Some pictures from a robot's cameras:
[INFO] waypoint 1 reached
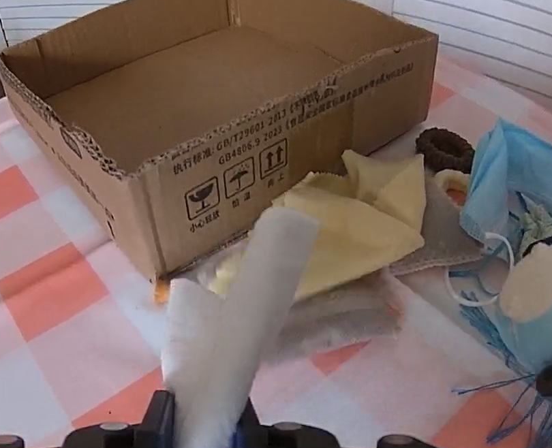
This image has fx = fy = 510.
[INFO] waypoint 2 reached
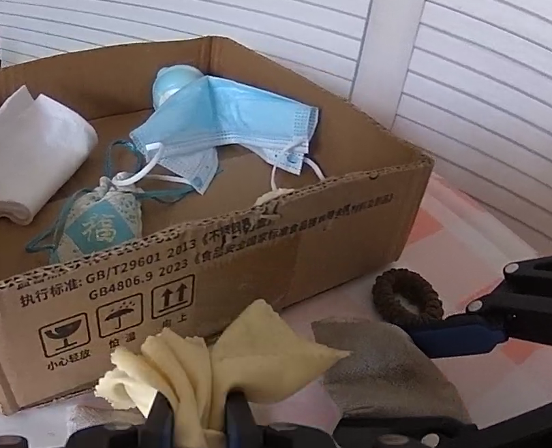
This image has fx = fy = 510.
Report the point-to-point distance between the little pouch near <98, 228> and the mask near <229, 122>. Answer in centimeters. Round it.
15 cm
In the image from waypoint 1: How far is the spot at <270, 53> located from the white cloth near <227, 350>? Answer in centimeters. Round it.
38 cm
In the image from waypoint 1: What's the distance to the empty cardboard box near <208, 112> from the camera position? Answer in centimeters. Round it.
37 cm
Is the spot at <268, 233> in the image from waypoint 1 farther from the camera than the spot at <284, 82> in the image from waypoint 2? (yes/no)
no
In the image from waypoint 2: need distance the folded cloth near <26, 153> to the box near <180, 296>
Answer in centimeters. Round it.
16 cm
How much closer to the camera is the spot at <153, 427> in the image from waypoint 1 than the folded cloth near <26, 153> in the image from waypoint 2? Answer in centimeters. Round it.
19 cm
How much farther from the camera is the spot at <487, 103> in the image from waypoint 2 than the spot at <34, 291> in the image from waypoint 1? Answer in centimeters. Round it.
19 cm
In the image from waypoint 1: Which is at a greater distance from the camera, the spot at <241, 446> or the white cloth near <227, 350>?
the white cloth near <227, 350>
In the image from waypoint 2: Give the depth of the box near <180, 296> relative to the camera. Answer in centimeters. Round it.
21 cm
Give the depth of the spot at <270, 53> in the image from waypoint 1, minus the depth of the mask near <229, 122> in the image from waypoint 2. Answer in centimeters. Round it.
8 cm
